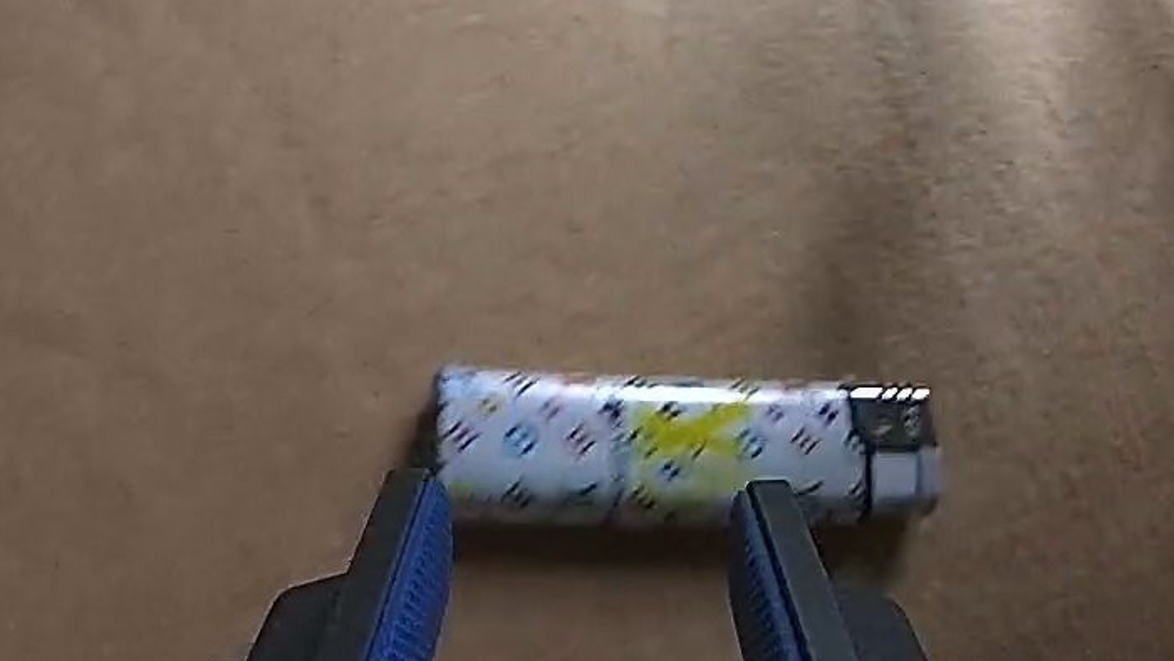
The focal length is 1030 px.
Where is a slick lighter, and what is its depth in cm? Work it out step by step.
Position in the image: (686, 447)
Edge pixels: (676, 522), (682, 381)
Size in the image = sqrt((682 - 676)^2 + (522 - 381)^2) = 141 px
Physical size ≈ 2.2 cm
Depth = focal length * physical size / size in the image = 1030 * 2.2 / 141 = 16.1 cm
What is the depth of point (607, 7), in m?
0.196
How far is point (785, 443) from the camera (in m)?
0.156
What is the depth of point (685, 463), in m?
0.152
